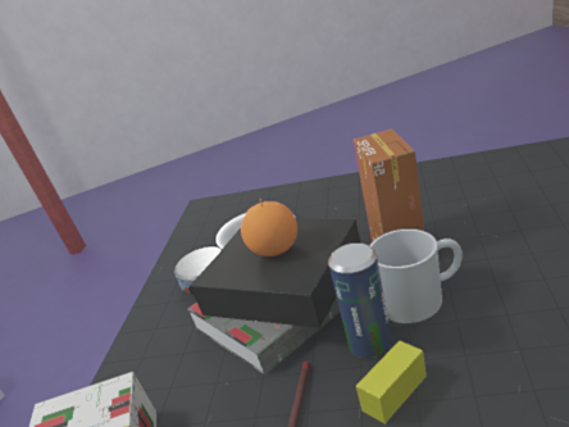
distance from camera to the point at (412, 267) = 60 cm
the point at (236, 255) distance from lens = 71 cm
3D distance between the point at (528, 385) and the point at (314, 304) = 25 cm
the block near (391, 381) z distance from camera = 51 cm
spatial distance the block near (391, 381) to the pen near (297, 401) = 11 cm
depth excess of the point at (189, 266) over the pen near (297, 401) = 26 cm
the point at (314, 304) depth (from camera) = 60 cm
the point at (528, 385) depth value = 51 cm
